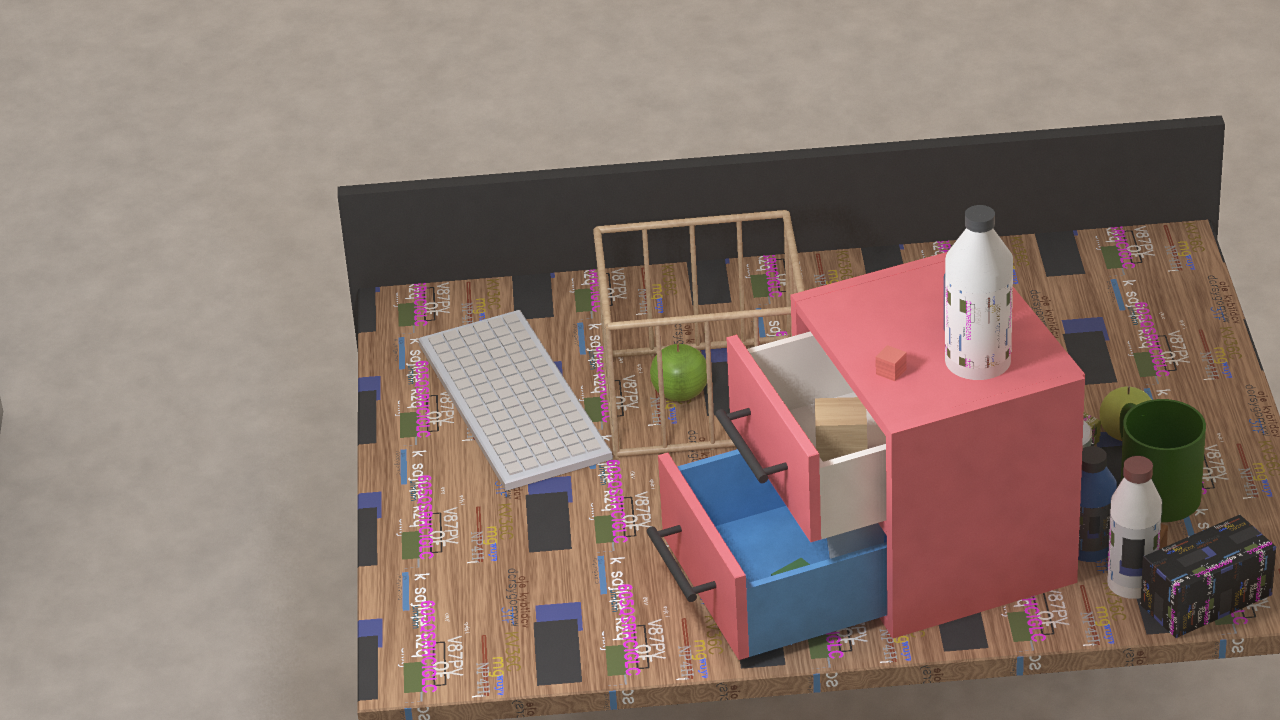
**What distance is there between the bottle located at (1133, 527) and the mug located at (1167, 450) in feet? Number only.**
0.4

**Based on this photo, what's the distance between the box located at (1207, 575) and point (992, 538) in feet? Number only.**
0.7

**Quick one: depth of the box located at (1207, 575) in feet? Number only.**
11.4

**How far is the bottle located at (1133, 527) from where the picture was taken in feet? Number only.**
11.5

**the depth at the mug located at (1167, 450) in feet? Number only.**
11.8

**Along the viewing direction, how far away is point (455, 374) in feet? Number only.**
12.8

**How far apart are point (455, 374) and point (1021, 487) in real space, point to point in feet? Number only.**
2.5

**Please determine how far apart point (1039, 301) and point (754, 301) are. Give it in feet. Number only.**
1.1

